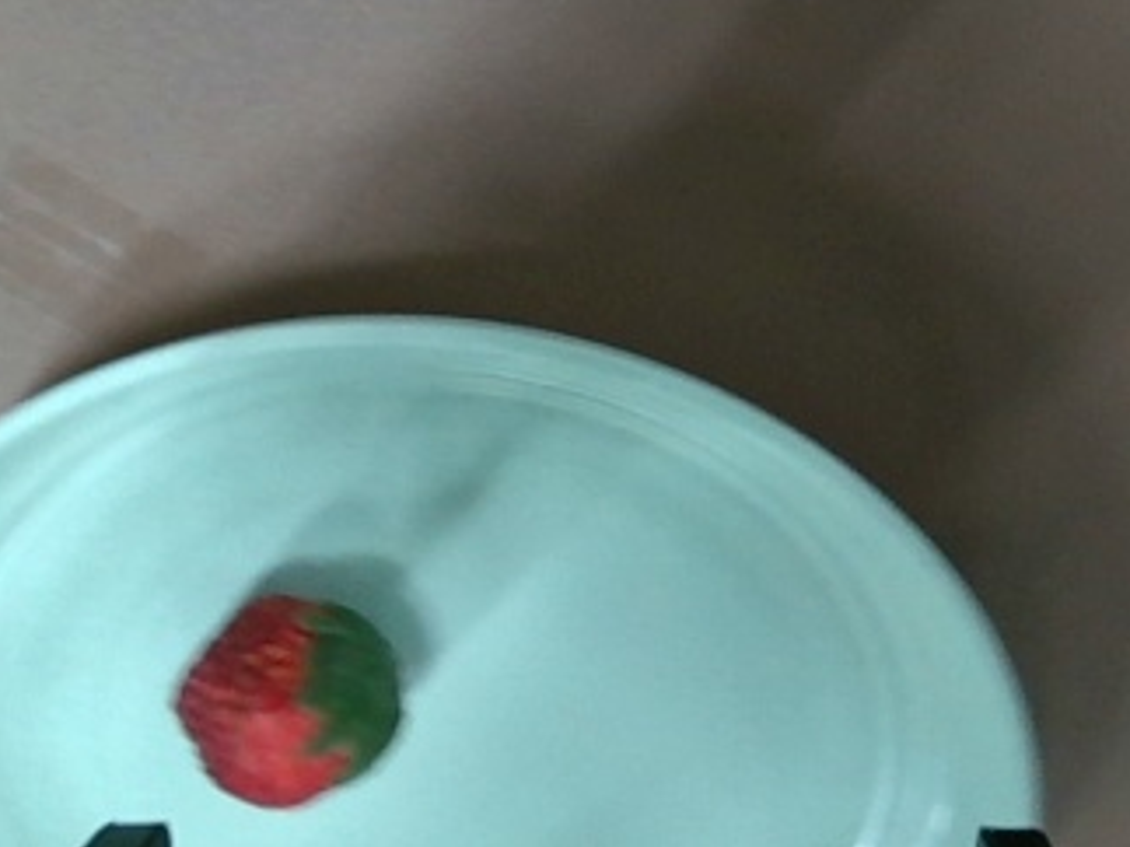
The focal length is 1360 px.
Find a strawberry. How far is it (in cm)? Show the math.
Pixel: (285, 705)
Edges: (214, 777), (367, 624)
Apparent size = √((367 − 214)² + (777 − 624)²) = 216 px
True size ≈ 3.1 cm
Distance from the camera = focal length × true size / apparent size = 1360 × 3.1 / 216 = 19.5 cm
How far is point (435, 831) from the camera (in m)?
0.240
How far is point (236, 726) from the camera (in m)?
0.198
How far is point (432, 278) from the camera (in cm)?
20.0
